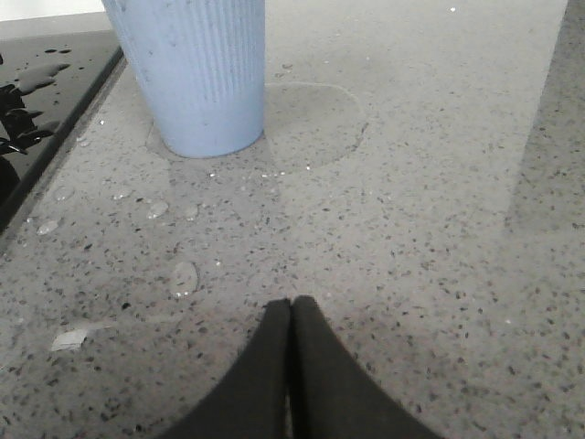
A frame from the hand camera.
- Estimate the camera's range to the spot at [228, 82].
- 0.192 m
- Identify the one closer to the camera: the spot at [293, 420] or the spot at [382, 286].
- the spot at [293, 420]
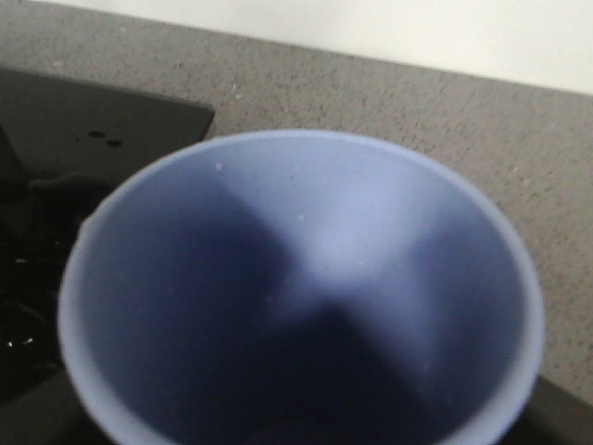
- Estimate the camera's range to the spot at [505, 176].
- 0.284 m
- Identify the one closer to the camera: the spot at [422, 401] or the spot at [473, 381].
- the spot at [473, 381]
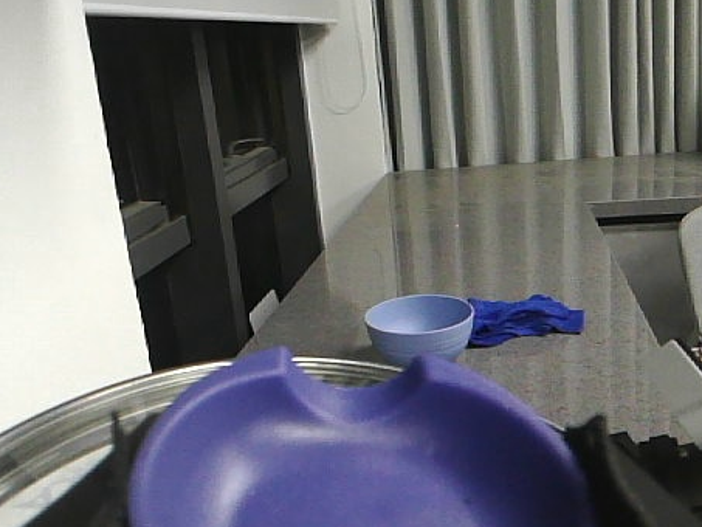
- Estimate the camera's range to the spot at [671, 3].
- 2.244 m
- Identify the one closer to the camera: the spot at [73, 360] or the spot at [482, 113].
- the spot at [73, 360]
